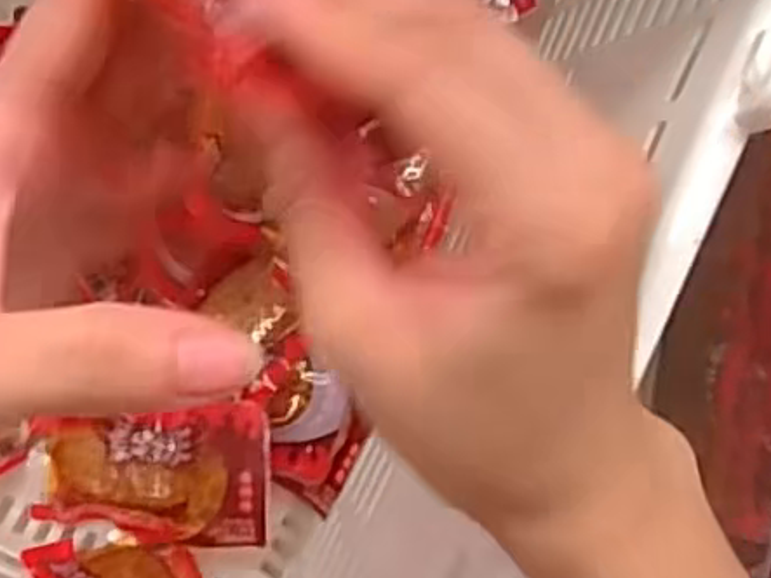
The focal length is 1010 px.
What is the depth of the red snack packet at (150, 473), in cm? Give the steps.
Edge pixels: (31, 507), (267, 507)
Physical span ≈ 10.1 cm
Span in pixels = 267 - 31 = 236 px
Depth = focal length * physical span / span in pixels = 1010 * 10.1 / 236 = 43.2 cm
